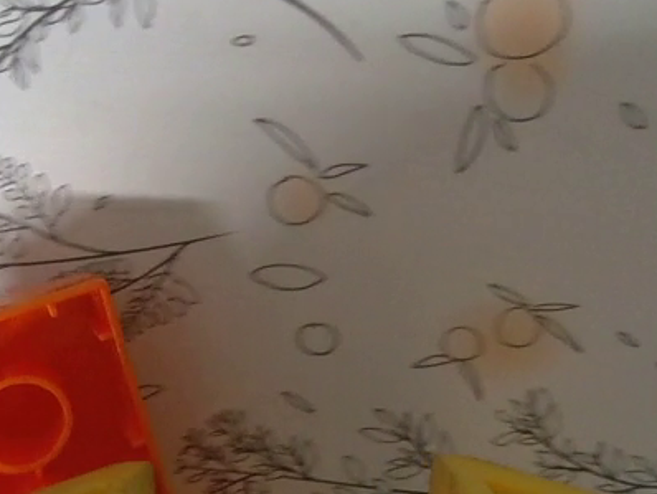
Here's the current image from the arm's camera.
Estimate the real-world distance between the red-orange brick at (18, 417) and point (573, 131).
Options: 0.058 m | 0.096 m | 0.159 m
0.096 m
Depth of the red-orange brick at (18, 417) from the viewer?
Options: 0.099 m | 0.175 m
0.099 m
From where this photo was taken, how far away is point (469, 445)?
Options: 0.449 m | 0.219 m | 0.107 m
0.107 m
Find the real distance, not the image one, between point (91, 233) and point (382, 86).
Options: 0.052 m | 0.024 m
0.052 m
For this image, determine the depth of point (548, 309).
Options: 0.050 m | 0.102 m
0.102 m
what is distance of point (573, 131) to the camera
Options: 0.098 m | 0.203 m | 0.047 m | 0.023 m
0.098 m
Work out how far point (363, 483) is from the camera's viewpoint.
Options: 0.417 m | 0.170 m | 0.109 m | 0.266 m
0.109 m
